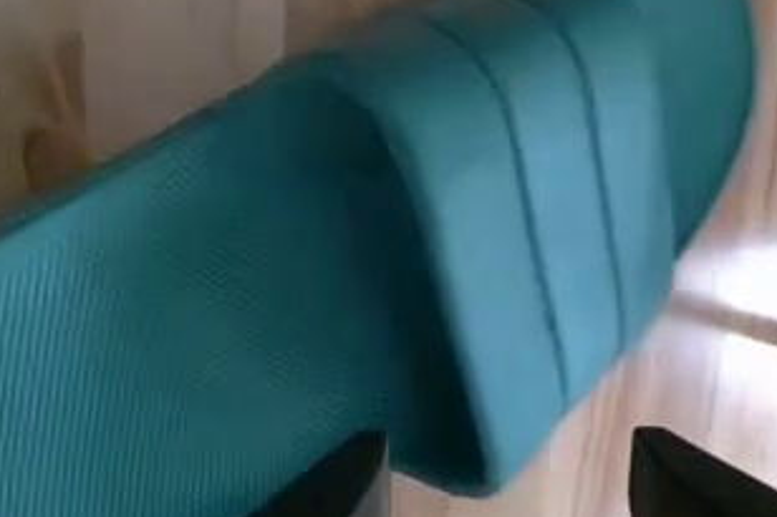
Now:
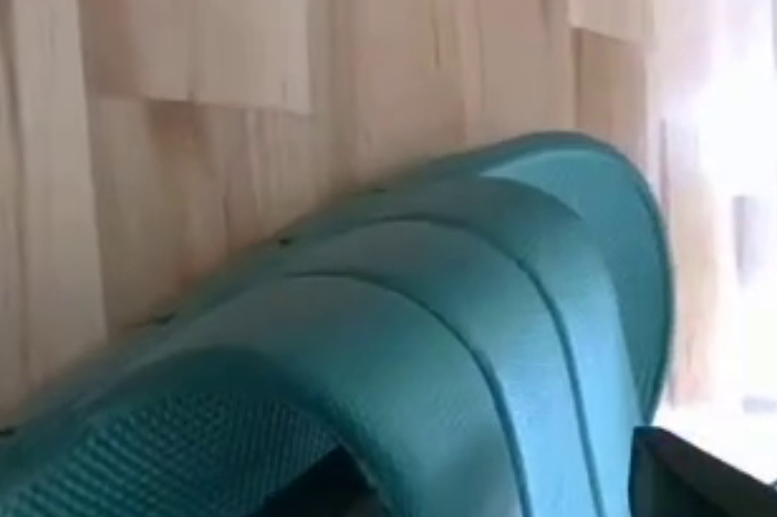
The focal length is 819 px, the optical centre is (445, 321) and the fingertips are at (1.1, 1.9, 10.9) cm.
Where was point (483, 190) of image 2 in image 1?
out of view
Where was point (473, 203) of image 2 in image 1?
out of view
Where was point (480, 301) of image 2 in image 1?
[515, 56]
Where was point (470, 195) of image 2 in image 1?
out of view
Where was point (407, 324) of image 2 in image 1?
[448, 61]
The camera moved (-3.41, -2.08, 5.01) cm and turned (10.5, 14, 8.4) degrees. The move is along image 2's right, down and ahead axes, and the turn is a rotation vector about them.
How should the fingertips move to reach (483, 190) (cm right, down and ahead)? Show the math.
Match in image 1: out of view, so can't triangulate
Depth ≈ 14.4 cm
Right of the camera = (x - centre x) × depth / focal length = (483 - 445) × 14.4 / 819 = 0.7 cm
Down from the camera = (y - centre y) × depth / focal length = (190 - 321) × 14.4 / 819 = -2.3 cm
Offset = (right, down, depth) - fingertips = (0.7, -2.3, 14.4) - (1.1, 1.9, 10.9) = (-0.4, -4.2, 3.5) cm
Between the fingers? no
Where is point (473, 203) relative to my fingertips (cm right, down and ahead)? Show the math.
Match in image 1: out of view, so can't triangulate
Depth ≈ 13.8 cm
Right of the camera = (x - centre x) × depth / focal length = (473 - 445) × 13.8 / 819 = 0.5 cm
Down from the camera = (y - centre y) × depth / focal length = (203 - 321) × 13.8 / 819 = -2.0 cm
Offset = (right, down, depth) - fingertips = (0.5, -2.0, 13.8) - (1.1, 1.9, 10.9) = (-0.6, -3.9, 2.9) cm
Between the fingers? no
